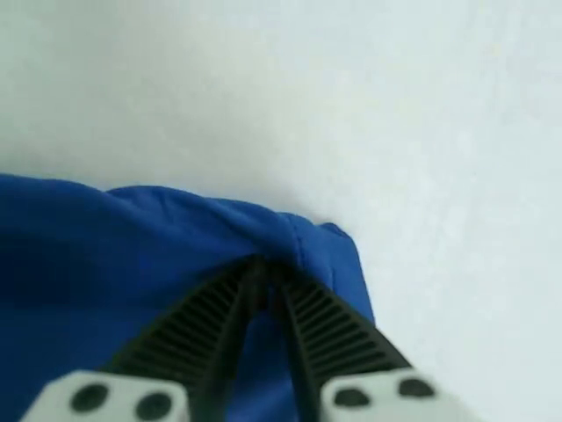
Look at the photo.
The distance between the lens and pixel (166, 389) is 7.3 centimeters.
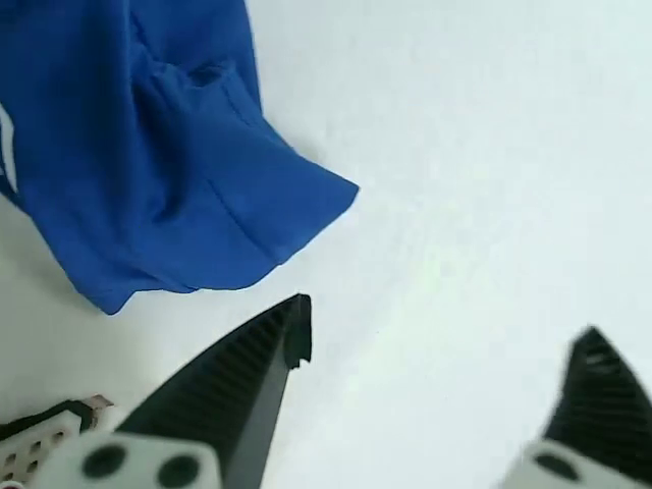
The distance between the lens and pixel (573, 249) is 34.7 centimeters.
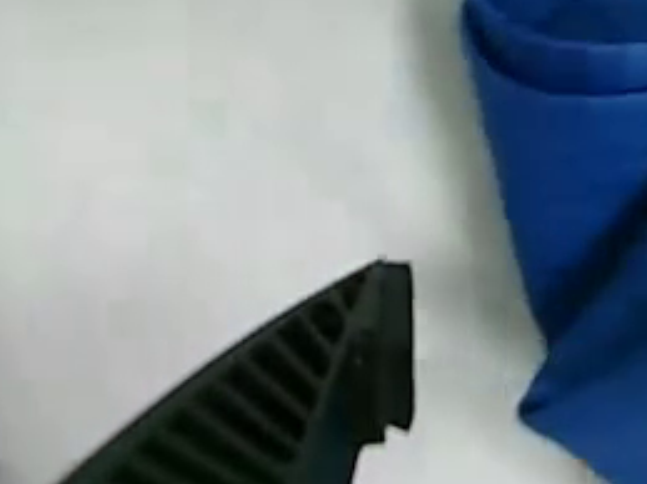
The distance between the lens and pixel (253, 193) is 19.3 centimeters.
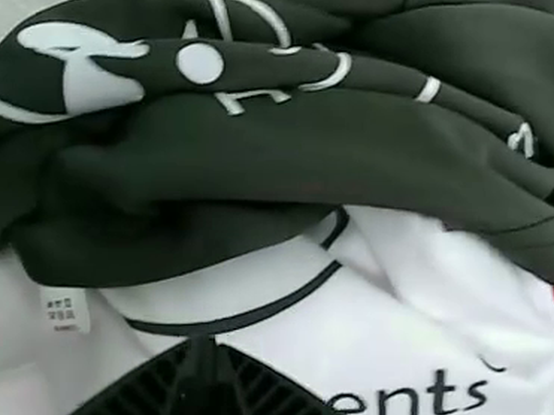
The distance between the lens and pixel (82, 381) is 18.2 centimeters.
